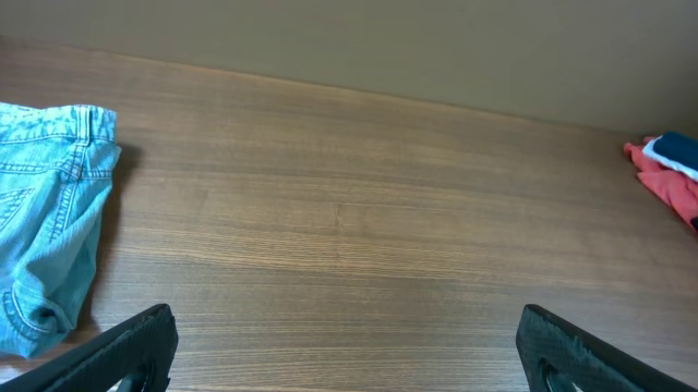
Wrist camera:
1. Give me the depth of the denim near x=59, y=150. Measure in inches. Digits only.
14.3
2. Is the denim near x=59, y=150 sitting left or right of the fingertips?
left
